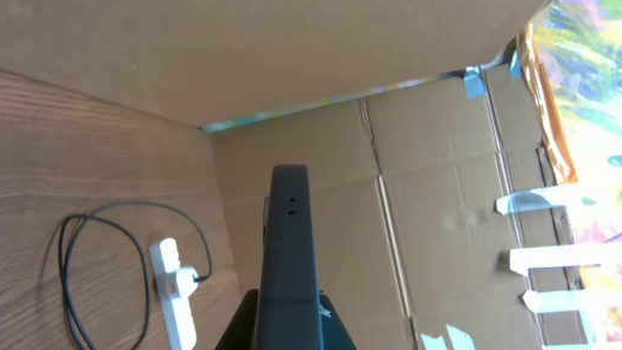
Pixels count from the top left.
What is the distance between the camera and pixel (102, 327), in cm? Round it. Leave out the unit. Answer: 53
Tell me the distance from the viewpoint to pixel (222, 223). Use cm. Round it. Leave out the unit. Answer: 105
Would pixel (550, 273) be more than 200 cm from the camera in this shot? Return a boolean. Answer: False
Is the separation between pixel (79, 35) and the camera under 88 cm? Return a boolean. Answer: True
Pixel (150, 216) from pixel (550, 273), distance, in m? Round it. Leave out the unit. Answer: 0.93
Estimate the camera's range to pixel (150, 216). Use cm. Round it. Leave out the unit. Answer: 71
